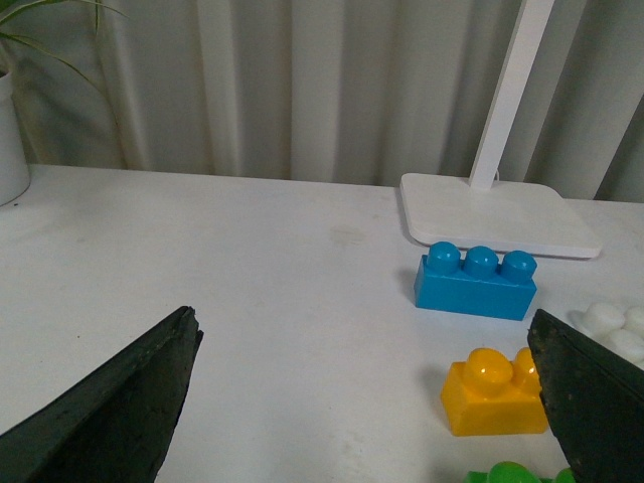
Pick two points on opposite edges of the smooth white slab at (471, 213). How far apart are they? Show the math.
Actual span ≈ 22.2 cm
Endpoints: (404, 207), (586, 224)
Apparent span = sqrt((586 - 404)^2 + (224 - 207)^2) = 183 px
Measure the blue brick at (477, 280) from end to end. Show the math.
Actual span ≈ 9.8 cm
Endpoints: (418, 273), (536, 287)
Apparent span = sqrt((536 - 418)^2 + (287 - 273)^2) = 119 px
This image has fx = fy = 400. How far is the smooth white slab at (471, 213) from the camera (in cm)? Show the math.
Distance from the camera = focal length * actual span / apparent span = 400 * 22.2 / 183 = 48.5 cm
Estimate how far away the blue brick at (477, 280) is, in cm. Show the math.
Distance from the camera = focal length * actual span / apparent span = 400 * 9.8 / 119 = 32.9 cm
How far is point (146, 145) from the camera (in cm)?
60.9
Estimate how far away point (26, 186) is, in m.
0.51
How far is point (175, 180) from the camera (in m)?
0.56
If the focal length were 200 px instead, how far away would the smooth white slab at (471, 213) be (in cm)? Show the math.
Distance from the camera = focal length * actual span / apparent span = 200 * 22.2 / 183 = 24.3 cm
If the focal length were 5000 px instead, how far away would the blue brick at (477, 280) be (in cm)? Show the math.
Distance from the camera = focal length * actual span / apparent span = 5000 * 9.8 / 119 = 411.8 cm
